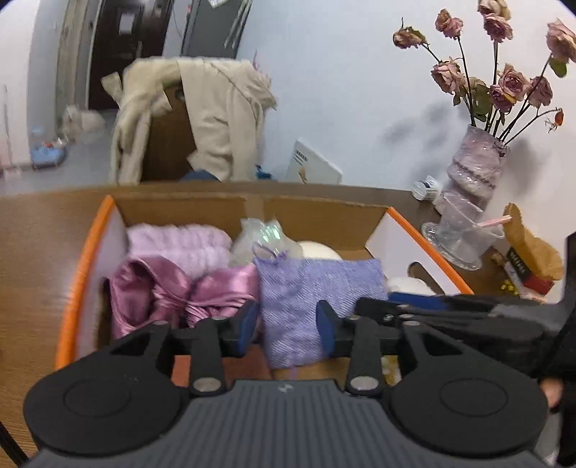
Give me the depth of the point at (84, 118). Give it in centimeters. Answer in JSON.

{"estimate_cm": 232.9}

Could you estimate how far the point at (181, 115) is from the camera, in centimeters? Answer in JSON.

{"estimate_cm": 75.1}

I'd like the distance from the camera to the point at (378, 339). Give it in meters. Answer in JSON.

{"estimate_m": 0.085}

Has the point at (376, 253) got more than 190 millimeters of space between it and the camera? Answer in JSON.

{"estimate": true}

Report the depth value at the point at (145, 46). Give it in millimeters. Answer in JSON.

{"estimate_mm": 2834}

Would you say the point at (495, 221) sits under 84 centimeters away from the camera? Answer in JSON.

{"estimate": true}

